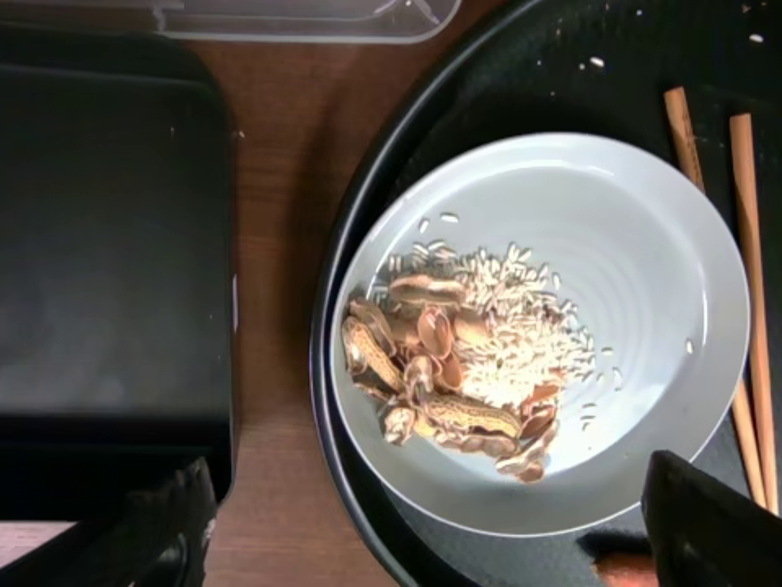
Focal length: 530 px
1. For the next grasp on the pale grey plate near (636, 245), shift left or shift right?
right
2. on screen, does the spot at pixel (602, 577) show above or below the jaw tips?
below
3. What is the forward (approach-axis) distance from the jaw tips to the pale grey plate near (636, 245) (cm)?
15.7
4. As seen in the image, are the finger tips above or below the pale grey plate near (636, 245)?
below
